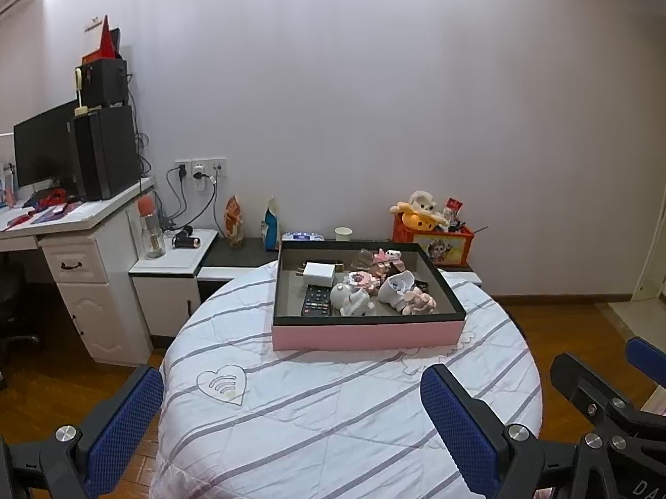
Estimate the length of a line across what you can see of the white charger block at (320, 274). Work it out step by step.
True span ≈ 5.4 cm
Edge pixels: (302, 273), (334, 276)
Span in pixels = √((334 − 302)² + (276 − 273)²) = 32 px
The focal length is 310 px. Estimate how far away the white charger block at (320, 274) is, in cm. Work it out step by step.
Distance from the camera = focal length × true span ÷ span in pixels = 310 × 5.4 ÷ 32 = 52.3 cm
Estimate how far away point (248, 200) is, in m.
1.397
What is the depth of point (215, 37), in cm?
100.5
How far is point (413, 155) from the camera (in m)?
1.242
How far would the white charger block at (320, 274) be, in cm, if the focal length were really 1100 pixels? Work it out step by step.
Distance from the camera = focal length × true span ÷ span in pixels = 1100 × 5.4 ÷ 32 = 185.6 cm
